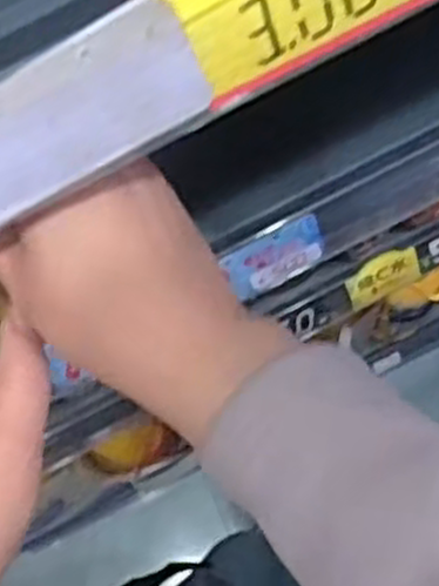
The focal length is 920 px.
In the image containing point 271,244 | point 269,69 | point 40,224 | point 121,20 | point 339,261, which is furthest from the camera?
point 339,261

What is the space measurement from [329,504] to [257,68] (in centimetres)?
13.4

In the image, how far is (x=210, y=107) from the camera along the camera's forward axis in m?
0.29

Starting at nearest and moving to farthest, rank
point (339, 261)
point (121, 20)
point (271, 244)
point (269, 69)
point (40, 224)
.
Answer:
point (121, 20)
point (269, 69)
point (40, 224)
point (271, 244)
point (339, 261)

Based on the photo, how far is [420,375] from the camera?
1.23 meters

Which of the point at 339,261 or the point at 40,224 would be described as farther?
the point at 339,261

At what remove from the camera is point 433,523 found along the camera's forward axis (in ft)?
0.88

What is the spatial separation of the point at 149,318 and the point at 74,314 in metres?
0.03

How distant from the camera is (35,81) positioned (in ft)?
0.86

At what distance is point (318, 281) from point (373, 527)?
552 mm

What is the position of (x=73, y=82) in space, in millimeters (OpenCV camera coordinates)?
(-40, -58, 265)

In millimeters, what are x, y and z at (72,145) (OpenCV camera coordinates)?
(-43, -43, 280)

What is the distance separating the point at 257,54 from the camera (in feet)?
0.92

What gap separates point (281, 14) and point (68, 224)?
0.10 m

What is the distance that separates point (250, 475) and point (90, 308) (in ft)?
0.26

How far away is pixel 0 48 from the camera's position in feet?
0.87

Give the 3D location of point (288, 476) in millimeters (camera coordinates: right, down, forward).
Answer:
(21, 57, 283)

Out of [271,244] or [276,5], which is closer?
[276,5]

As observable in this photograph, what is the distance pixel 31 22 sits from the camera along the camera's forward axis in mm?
265

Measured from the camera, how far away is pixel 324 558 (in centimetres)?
28.0

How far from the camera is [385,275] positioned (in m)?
0.85

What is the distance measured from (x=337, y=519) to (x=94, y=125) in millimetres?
138

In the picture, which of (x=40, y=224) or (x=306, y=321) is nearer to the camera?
(x=40, y=224)
